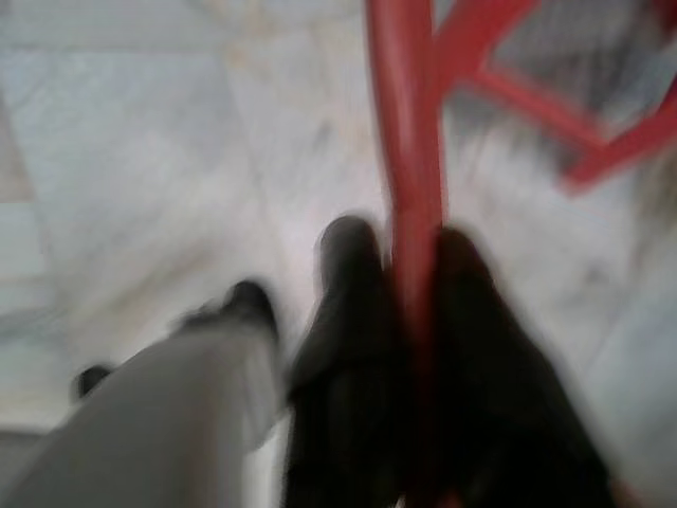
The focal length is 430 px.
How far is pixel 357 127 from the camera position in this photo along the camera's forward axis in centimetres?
61.9

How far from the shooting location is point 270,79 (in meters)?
0.601

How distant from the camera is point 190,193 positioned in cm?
57.8

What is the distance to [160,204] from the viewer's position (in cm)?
57.1

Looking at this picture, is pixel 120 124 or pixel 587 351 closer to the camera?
pixel 120 124

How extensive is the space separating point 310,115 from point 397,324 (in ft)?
1.898

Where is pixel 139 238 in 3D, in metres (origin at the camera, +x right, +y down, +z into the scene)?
(-0.271, -0.011, 0.566)

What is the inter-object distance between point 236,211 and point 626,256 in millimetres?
626

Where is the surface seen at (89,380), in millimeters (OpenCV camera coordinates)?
(-311, 164, 517)

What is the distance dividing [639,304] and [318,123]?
598mm

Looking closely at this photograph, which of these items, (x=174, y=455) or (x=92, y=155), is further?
(x=92, y=155)

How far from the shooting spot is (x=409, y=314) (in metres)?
0.070

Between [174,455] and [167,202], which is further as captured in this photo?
[167,202]

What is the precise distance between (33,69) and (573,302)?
0.843 m

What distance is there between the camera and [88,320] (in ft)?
1.806

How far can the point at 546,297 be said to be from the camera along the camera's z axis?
2.157 feet

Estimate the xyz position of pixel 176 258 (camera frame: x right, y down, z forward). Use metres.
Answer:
(-0.224, 0.016, 0.572)

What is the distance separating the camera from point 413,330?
0.228 feet

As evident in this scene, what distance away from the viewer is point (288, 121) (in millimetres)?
603

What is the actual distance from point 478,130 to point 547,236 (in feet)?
0.646

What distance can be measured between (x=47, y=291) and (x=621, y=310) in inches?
33.40

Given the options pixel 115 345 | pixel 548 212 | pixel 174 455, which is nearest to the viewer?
pixel 174 455

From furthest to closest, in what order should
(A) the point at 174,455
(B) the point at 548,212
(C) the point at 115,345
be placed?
(B) the point at 548,212 > (C) the point at 115,345 > (A) the point at 174,455
